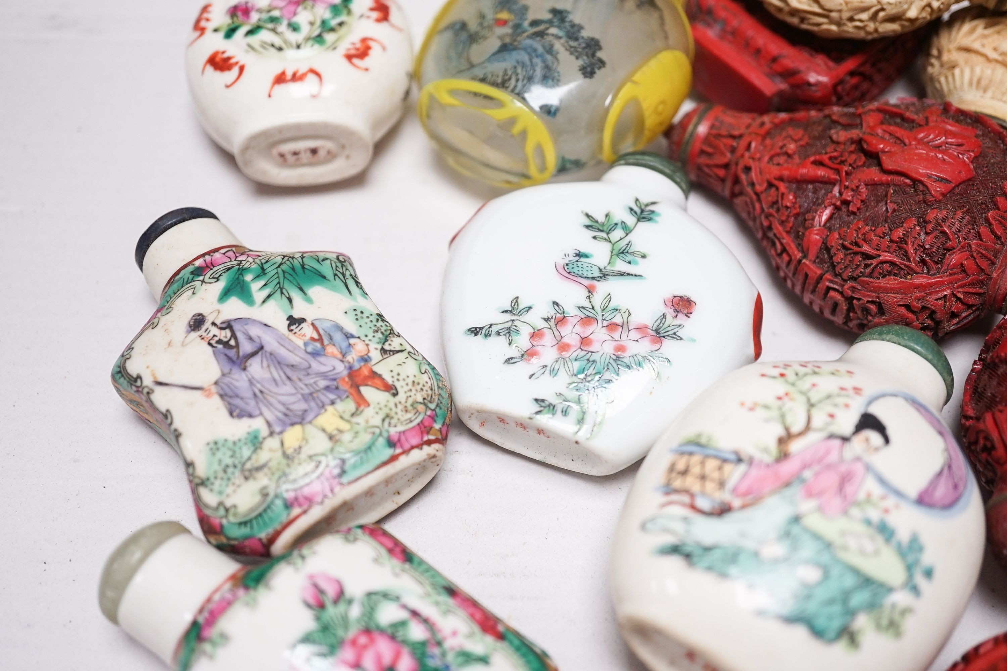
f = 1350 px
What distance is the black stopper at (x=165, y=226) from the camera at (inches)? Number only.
9.3

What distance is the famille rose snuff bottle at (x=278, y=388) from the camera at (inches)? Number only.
8.4

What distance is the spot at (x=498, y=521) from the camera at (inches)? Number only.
9.0

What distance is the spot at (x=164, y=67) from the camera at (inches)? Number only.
11.8

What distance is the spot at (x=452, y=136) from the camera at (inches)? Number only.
10.1

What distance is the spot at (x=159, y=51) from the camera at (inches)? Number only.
11.9

